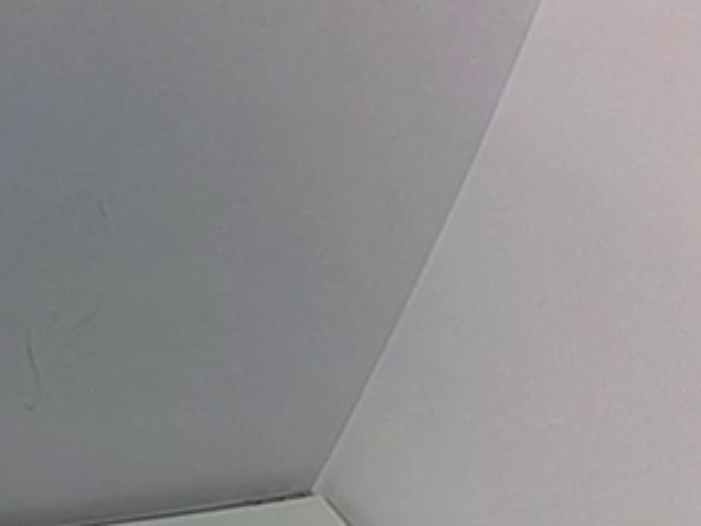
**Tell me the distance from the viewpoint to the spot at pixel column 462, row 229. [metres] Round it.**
0.73 metres

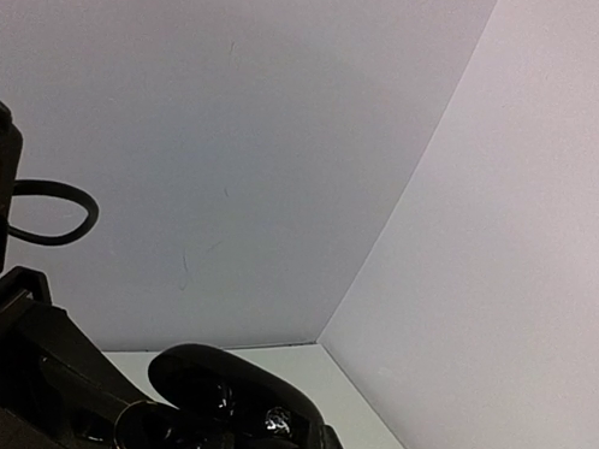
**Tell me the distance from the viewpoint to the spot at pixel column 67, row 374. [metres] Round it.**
0.11 metres

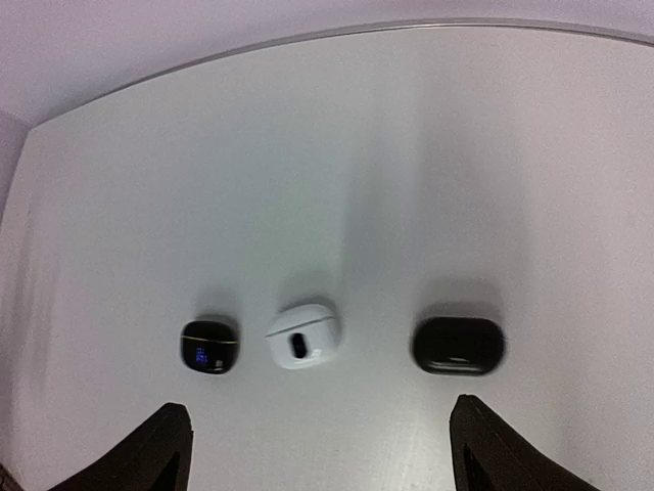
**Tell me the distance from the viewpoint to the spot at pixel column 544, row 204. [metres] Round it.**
0.23 metres

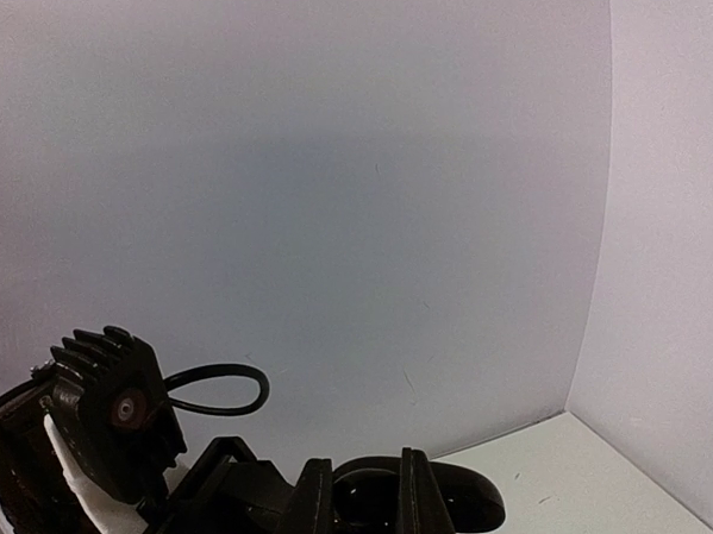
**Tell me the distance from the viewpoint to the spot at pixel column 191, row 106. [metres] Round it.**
0.37 metres

